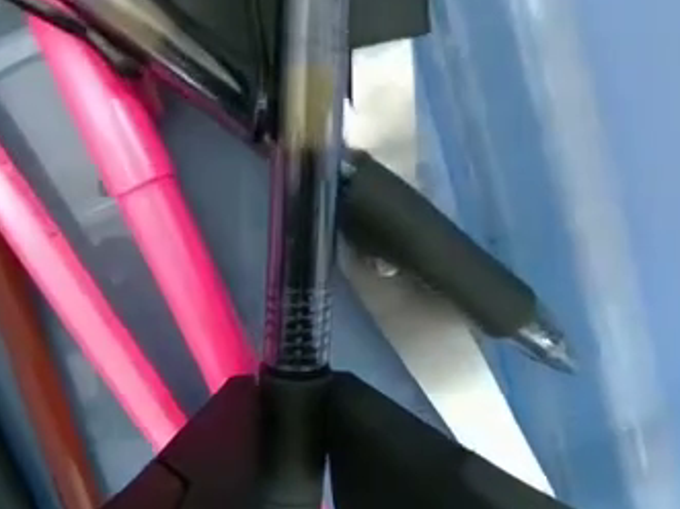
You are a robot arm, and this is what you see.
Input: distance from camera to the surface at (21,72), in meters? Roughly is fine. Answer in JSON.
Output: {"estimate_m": 0.10}
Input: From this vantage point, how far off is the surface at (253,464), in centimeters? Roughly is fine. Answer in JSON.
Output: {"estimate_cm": 8}
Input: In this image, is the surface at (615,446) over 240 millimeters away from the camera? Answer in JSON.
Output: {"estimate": false}
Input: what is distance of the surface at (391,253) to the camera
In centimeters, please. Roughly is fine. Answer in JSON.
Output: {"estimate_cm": 11}
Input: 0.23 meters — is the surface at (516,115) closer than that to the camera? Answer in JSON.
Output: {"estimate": true}
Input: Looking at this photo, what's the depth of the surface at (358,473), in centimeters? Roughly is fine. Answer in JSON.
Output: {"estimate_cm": 9}
